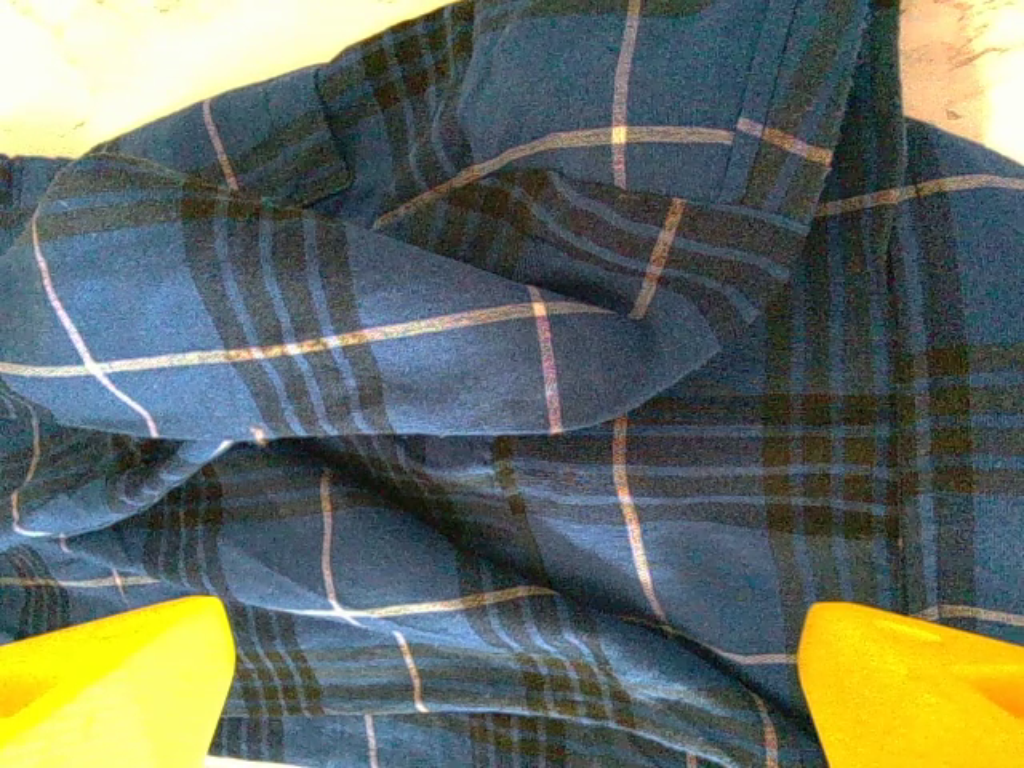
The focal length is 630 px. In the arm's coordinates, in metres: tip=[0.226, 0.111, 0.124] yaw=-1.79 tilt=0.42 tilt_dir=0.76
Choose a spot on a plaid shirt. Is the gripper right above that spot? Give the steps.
Plaid shirt: pixel (524, 348)
Where the gripper would land: (626, 460)
Error right in the image ≈ -0.021 m
Error up in the image ≈ 0.034 m
Image right, in the arm's axes = (cos(yaw), sin(yaw)) = (cos(-1.79), sin(-1.79)) = (-0.217, -0.976)
Image up, in the arm's axes = (-sin(yaw), cos(yaw)) = (0.976, -0.217)
Move = error right × image right + error up × image up = -0.021 × (-0.217, -0.976) + 0.034 × (0.976, -0.217) = (0.038, 0.013) m
Goal = tip + move = (0.226, 0.111) + (0.038, 0.013) = (0.264, 0.124) m
Distance to move = √(0.038² + 0.013²) = 0.040 m
Lined up (within 0.02 m)? 0.040 ≥ 0.02, so no
